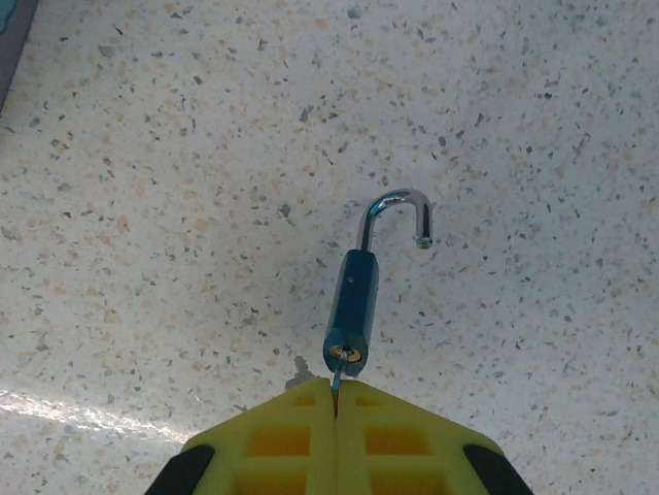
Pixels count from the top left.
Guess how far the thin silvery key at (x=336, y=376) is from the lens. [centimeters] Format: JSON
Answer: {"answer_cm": 8.8}
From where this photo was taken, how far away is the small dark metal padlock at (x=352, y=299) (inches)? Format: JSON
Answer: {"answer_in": 3.7}
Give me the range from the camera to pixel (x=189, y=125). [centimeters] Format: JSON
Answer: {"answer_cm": 12.6}
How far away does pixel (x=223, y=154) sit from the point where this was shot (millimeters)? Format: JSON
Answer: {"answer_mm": 128}
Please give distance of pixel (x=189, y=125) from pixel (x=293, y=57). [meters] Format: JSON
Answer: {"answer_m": 0.040}
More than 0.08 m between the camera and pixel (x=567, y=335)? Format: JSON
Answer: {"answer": true}
